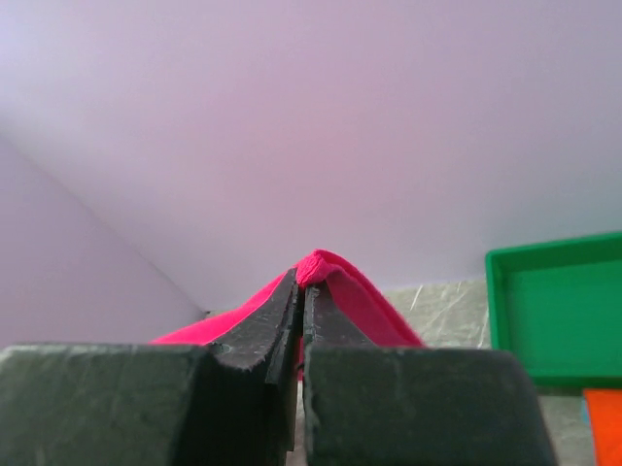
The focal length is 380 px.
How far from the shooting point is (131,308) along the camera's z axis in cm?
96.6

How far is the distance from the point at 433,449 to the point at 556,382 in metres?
0.643

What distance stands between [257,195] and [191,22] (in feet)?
1.043

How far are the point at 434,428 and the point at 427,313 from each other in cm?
77.2

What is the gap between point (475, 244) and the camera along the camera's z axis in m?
0.711

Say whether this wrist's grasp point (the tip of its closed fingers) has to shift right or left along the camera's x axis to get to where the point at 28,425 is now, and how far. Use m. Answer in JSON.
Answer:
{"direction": "left", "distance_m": 0.018}

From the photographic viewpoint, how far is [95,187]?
85.0 centimetres

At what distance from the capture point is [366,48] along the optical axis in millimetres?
508

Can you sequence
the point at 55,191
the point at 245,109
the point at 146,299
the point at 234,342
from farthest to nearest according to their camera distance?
the point at 146,299, the point at 55,191, the point at 245,109, the point at 234,342

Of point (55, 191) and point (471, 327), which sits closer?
point (471, 327)

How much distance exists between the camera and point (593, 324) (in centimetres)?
59.3

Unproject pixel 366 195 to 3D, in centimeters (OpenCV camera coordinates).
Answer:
(8.6, -6.4, 68.9)

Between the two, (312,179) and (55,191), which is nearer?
(312,179)

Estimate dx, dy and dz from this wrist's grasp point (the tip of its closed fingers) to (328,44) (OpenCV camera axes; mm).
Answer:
(19, -273, 367)

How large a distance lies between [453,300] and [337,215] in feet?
0.930

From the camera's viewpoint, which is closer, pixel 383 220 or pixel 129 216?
pixel 383 220

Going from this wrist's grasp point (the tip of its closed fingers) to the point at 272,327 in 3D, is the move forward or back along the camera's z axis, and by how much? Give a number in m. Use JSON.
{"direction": "back", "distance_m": 0.061}

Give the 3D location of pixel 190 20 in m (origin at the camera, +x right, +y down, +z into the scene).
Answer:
(-0.181, -0.297, 0.534)

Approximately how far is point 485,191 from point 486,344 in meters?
0.263

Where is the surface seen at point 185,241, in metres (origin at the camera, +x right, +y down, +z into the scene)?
(-0.321, 0.024, 0.915)

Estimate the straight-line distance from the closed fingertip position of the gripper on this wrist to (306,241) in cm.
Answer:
66.3

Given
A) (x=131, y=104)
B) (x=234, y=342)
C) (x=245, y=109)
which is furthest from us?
(x=131, y=104)

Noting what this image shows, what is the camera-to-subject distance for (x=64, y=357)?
1.31 inches

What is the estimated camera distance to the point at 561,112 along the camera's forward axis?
0.510m

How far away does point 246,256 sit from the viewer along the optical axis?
90.2cm

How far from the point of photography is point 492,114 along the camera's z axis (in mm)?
533

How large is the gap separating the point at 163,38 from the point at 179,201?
347 millimetres
